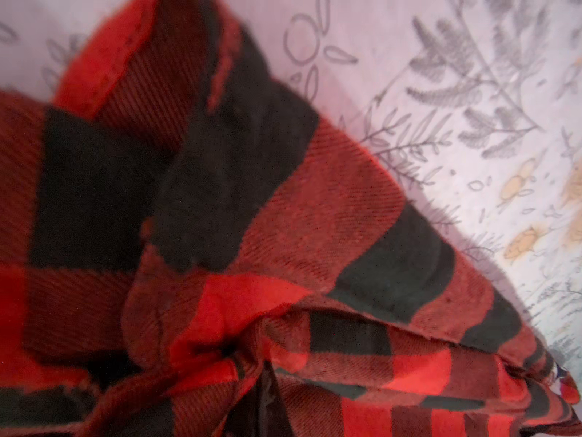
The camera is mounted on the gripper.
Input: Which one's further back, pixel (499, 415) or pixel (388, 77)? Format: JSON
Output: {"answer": "pixel (499, 415)"}
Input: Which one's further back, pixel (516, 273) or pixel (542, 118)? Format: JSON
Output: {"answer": "pixel (516, 273)"}
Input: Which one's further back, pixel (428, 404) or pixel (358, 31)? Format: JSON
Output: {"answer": "pixel (428, 404)"}
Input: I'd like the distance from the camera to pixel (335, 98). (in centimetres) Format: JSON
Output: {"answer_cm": 6.3}
